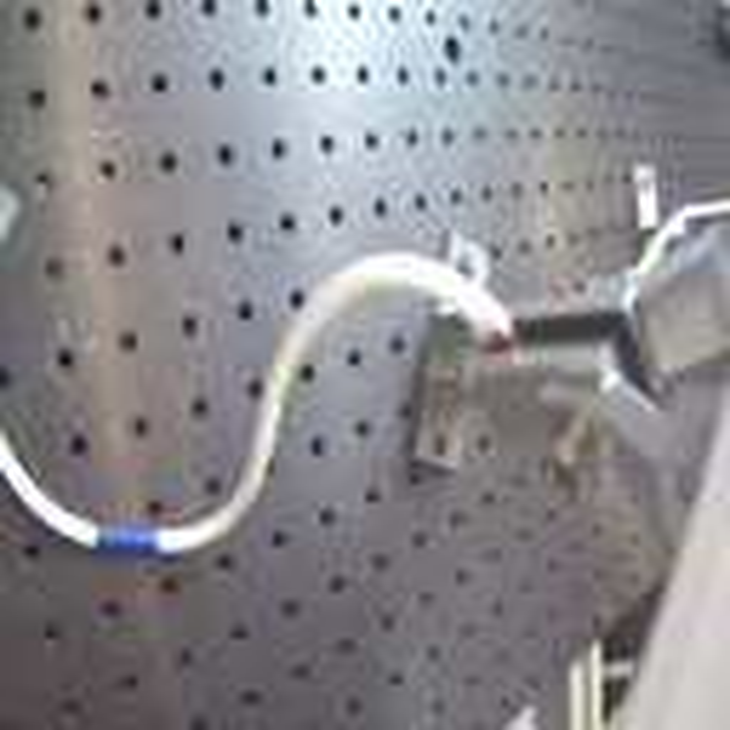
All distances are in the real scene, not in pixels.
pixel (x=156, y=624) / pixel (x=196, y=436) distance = 2.3 inches
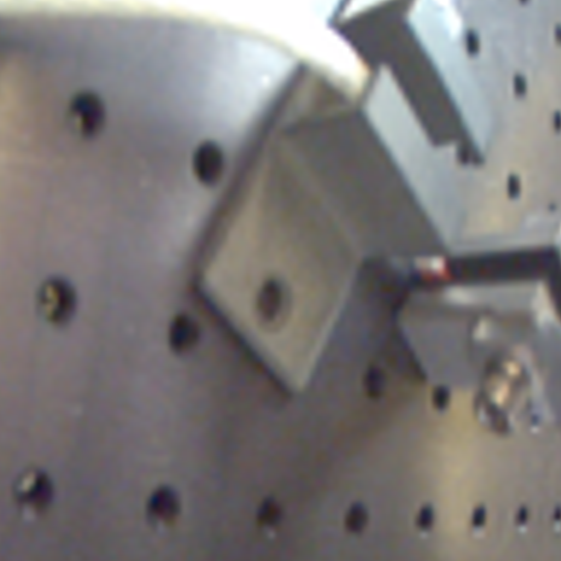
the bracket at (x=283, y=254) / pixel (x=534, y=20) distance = 4.7 inches
